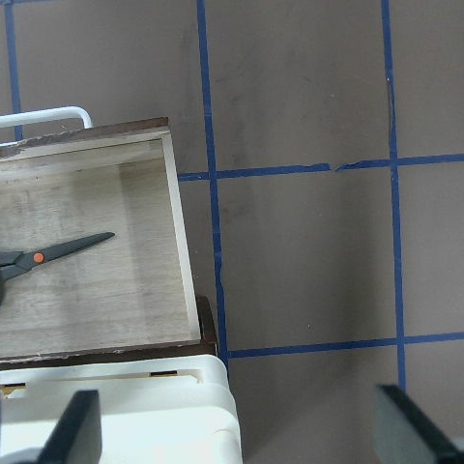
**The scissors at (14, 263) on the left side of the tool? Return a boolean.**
True

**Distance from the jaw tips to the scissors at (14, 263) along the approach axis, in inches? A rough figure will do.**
About 12 inches along the axis.

